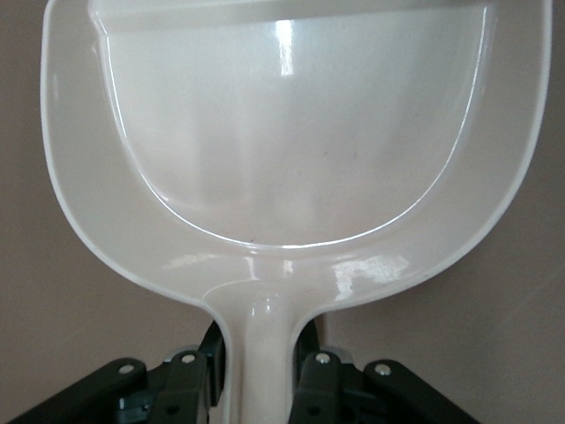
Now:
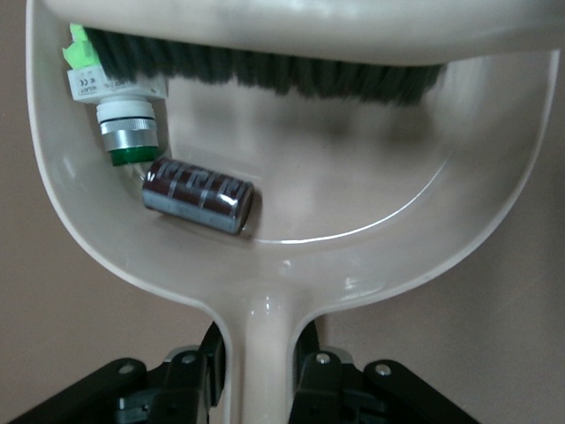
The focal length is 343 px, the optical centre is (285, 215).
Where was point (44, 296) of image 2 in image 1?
[69, 288]
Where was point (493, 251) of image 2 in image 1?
[525, 230]
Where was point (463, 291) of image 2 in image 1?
[495, 272]
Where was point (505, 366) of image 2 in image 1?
[544, 351]
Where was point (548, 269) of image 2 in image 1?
out of view
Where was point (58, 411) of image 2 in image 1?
on the gripper
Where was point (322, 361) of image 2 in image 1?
on the gripper
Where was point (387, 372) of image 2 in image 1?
on the gripper
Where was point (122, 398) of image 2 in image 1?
on the gripper
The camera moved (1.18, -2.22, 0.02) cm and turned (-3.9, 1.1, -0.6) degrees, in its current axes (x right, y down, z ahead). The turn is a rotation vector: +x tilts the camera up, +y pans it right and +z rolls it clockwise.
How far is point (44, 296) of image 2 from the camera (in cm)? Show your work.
In image 1: (69, 288)
Lens distortion: small
With the camera's turn undone = (69, 288) rotated by (3.9, -1.1, 0.6) degrees = (62, 262)
Disparity in y = 262 - 296 = -34 px
Pixels from centre = 262 - 215 = 47 px
Depth = (focal length * move down - pixels from centre * move ahead) / disparity = (343 * (-2.22) - 47 * 0.02) / (-34) = (-761.46 - 0.94) / (-34) = -762.4 / (-34) = 22.4 cm
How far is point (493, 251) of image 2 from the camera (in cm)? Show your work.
In image 1: (525, 230)
Lens distortion: small
With the camera's turn undone = (525, 230) rotated by (3.9, -1.1, 0.6) degrees = (515, 209)
Disparity in y = 209 - 251 = -42 px
Pixels from centre = 209 - 215 = -6 px
Depth = (focal length * move down - pixels from centre * move ahead) / disparity = (343 * (-2.22) - (-6) * 0.02) / (-42) = (-761.46 - (-0.12)) / (-42) = -761.34 / (-42) = 18.1 cm
